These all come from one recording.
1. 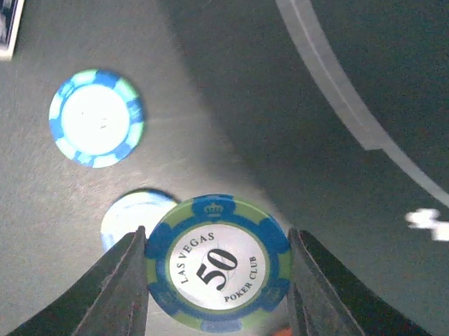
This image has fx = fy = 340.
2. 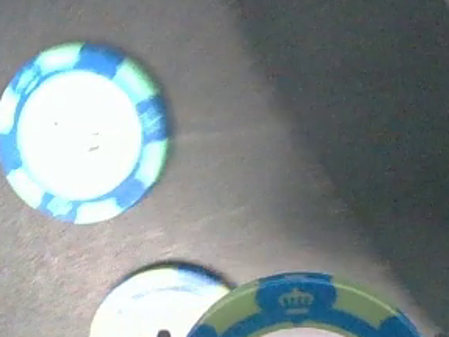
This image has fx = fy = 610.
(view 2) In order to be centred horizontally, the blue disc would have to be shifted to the right.
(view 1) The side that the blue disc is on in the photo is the left.
